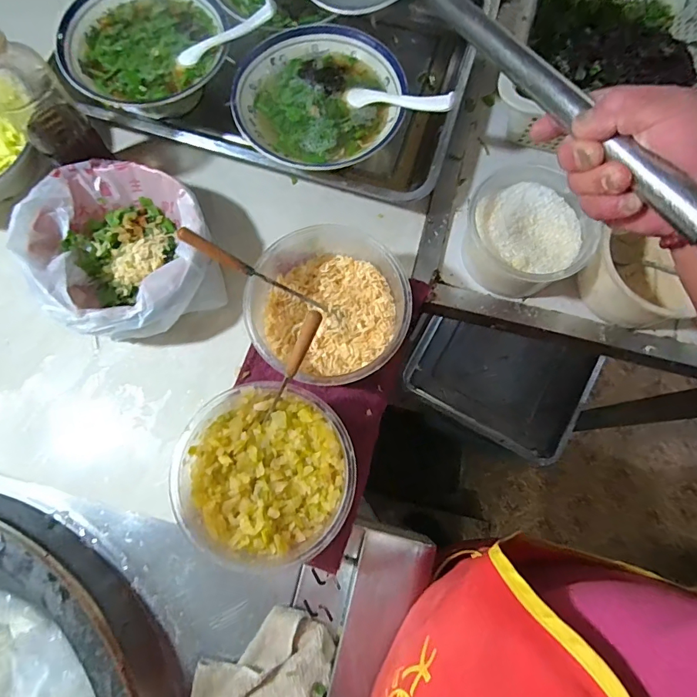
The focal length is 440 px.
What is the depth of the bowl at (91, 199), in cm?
47.9
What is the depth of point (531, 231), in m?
0.457
